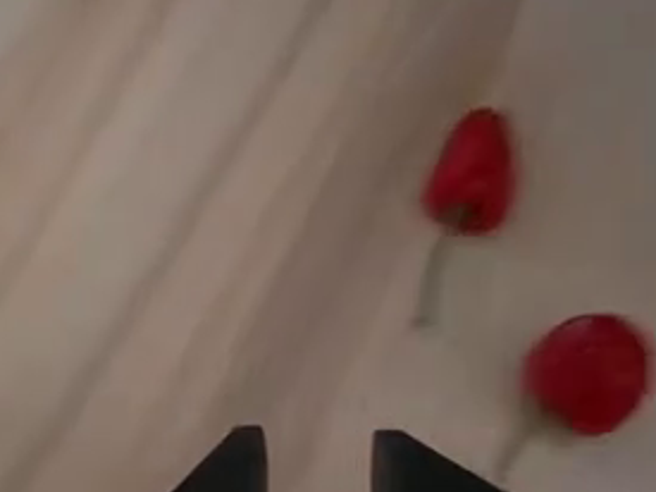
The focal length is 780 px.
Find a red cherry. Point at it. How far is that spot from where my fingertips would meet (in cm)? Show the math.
Where the fingertips would meet: at (320, 470), depth ~ 11.0 cm
Red cherry: at (590, 371), depth ~ 16.2 cm
Ahead = object depth - fingertip depth = 16.2 - 11.0 = 5.2 cm
Right of the fingertips ~ 6.2 cm
Down from the fingertips ~ -1.1 cm
Straight-line distance = sqrt(ahead**2 + right**2 + down**2) = sqrt(5.2**2 + 6.2**2 + (-1.1)**2) = 8.2 cm
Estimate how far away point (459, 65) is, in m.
0.21
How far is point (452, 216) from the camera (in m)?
0.19
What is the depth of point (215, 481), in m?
0.09
